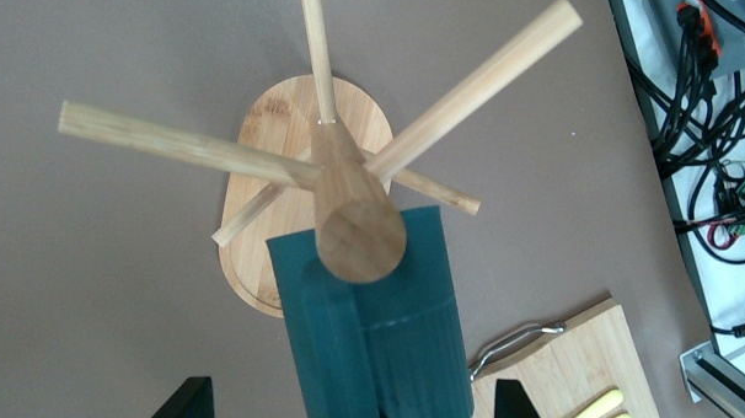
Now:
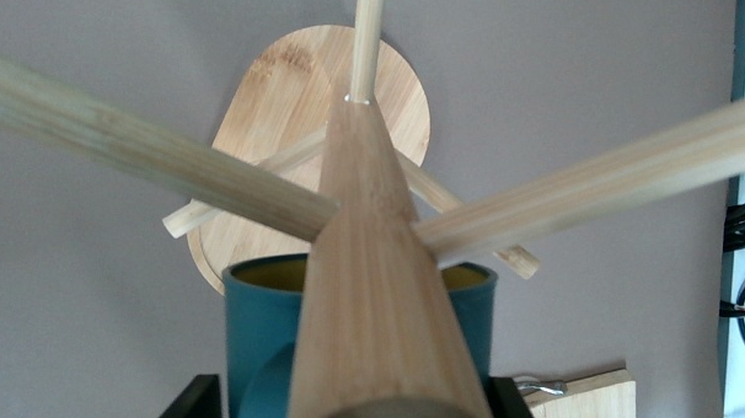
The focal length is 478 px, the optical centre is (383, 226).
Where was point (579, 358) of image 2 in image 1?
[569, 297]
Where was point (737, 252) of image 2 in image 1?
[673, 176]
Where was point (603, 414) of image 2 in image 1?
[602, 341]
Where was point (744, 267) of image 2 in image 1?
[684, 187]
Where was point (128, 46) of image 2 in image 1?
hidden
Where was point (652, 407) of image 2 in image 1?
[645, 326]
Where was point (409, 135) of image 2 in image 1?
[378, 144]
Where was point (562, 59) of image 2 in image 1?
[481, 58]
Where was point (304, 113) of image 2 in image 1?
[292, 148]
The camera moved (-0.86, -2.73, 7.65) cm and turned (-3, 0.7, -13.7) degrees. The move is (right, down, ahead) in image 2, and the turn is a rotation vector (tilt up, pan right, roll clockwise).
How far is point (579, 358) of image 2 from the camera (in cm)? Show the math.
Same point in image 1: (569, 297)
Lens distortion: small
With the camera's turn undone = (569, 297) rotated by (3, -0.7, 13.7) degrees = (542, 312)
Shift in y = 312 − 358 = -46 px
Pixels from centre = 312 − 226 = 86 px
Depth = (focal length × move down − pixels from centre × move ahead) / shift = (478 × (-2.73) − 86 × 7.65) / (-46) = (-1304.94 − 657.9) / (-46) = -1962.84 / (-46) = 42.7 cm
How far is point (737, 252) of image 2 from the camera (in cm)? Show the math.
Same point in image 1: (673, 176)
Lens distortion: small
With the camera's turn undone = (673, 176) rotated by (3, -0.7, 13.7) degrees = (673, 221)
Shift in x = 673 − 737 = -64 px
Pixels from centre = 673 − 383 = 290 px
Depth = (focal length × move right − pixels from centre × move ahead) / shift = (478 × (-0.86) − 290 × 7.65) / (-64) = (-411.08 − 2218.5) / (-64) = -2629.58 / (-64) = 41.1 cm
